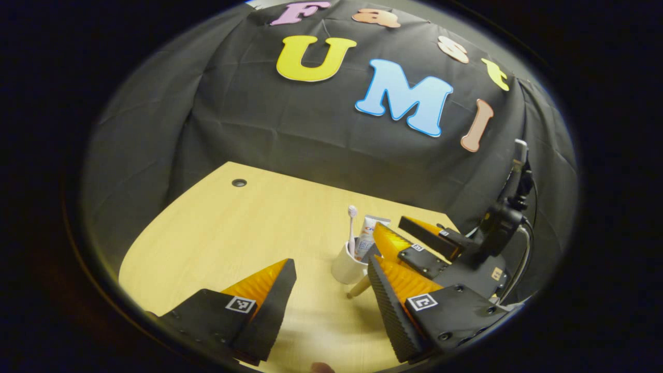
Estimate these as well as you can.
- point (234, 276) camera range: 10.2 in
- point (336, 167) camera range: 29.2 in
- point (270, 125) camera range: 25.6 in
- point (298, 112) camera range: 24.6 in
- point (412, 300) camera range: 2.4 in
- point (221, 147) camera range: 27.7 in
